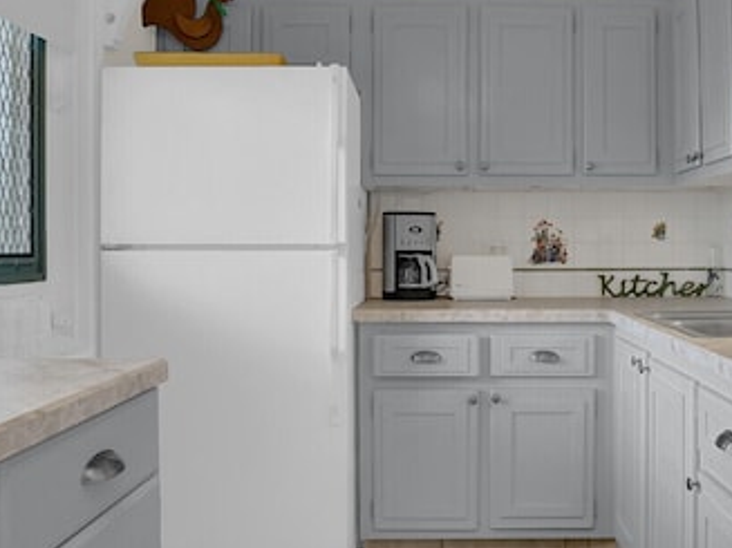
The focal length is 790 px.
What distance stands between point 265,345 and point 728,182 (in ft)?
6.07

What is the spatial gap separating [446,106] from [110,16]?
127 cm

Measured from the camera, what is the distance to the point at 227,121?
2700 mm

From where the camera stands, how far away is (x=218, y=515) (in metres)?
2.77

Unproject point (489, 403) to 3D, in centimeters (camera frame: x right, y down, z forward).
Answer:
(46, 48, 291)

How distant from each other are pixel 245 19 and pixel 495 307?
1570 millimetres

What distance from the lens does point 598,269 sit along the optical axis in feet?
11.2

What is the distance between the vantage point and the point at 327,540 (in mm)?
2752

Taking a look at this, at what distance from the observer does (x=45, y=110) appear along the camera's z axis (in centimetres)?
265

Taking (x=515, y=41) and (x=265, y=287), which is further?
(x=515, y=41)

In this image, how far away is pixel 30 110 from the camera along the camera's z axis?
2572mm

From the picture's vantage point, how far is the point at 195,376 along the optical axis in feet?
8.98

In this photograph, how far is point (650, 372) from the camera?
90.3 inches

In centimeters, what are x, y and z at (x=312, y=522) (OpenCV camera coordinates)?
(-17, 83, 275)

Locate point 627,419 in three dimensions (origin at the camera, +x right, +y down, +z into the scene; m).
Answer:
(0.87, 0.48, 2.57)

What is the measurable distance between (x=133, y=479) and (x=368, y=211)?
226cm

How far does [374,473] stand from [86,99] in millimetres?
1628

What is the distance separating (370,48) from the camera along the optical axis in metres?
3.25

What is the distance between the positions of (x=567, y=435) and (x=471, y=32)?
165 cm

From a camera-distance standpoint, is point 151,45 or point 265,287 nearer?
point 265,287
